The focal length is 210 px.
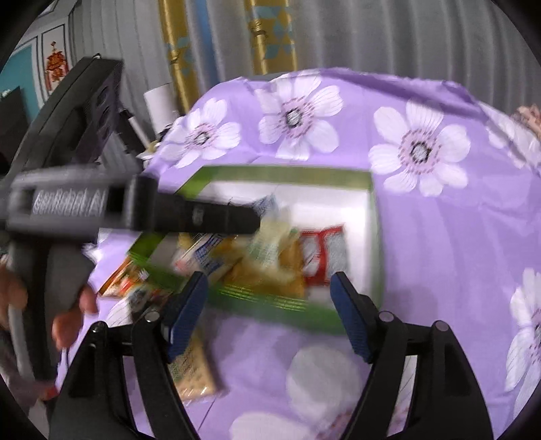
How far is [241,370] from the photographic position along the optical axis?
0.163 metres

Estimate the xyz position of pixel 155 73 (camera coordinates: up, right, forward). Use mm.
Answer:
(926, -733, 905)

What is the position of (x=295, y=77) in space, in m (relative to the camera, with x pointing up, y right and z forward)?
(0.344, 0.055, 0.408)

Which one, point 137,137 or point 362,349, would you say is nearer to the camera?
point 362,349

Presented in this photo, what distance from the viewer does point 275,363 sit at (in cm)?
16.5

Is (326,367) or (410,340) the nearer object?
(410,340)

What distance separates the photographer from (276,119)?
1.489 ft

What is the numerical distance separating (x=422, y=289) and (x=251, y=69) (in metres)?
1.075

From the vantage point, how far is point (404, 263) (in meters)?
0.219

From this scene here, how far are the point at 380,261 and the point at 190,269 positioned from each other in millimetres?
214

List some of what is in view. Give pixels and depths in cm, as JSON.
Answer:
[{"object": "cracker packet", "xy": [189, 369], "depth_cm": 15.1}]

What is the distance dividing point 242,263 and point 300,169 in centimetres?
15.6

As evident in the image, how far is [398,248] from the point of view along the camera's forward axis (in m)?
0.238

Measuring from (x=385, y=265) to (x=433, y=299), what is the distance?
0.259 ft

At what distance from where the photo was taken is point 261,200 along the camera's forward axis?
275 mm

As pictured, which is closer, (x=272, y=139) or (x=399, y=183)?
(x=399, y=183)

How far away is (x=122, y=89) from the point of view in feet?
3.356

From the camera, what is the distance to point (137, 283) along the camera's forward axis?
206 millimetres
